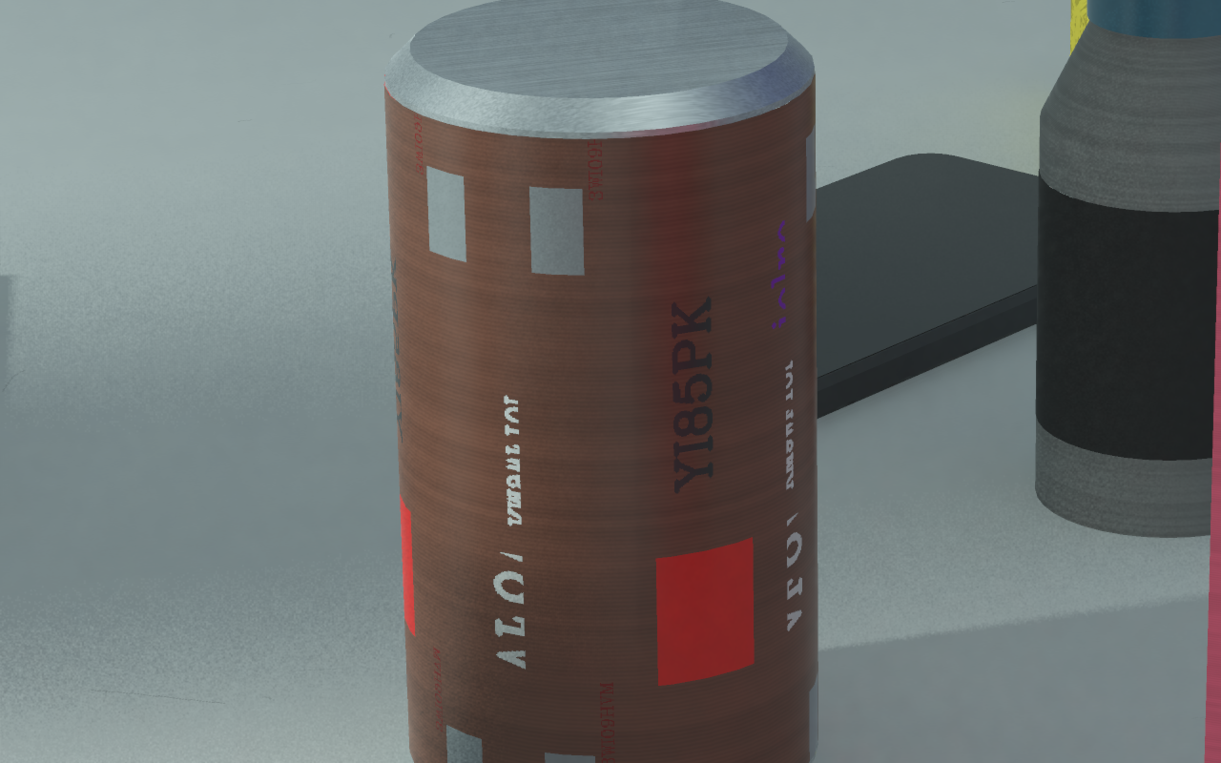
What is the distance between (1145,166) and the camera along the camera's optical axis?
0.833 meters

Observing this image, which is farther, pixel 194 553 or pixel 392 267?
pixel 194 553

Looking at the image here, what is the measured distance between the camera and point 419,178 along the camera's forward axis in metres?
0.717

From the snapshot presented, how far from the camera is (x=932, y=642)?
32.09 inches

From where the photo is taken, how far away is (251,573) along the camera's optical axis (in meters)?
0.849

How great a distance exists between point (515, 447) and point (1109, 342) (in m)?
0.165

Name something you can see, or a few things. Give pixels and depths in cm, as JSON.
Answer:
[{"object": "can", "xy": [606, 382], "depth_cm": 71.3}]

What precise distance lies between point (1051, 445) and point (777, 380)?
14.9 cm

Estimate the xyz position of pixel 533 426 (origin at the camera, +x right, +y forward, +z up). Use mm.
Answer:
(-12, 717, -7)

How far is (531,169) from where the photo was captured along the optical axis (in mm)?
703

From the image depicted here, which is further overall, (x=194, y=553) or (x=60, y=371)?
(x=60, y=371)

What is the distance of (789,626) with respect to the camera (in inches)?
29.27

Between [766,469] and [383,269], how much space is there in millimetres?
285

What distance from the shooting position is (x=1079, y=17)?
109.3 centimetres

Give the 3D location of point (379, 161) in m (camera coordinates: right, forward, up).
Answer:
(-0.052, 1.072, 0.050)

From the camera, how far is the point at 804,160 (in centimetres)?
72.3

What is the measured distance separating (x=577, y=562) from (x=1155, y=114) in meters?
0.166

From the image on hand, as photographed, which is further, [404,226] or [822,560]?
[822,560]
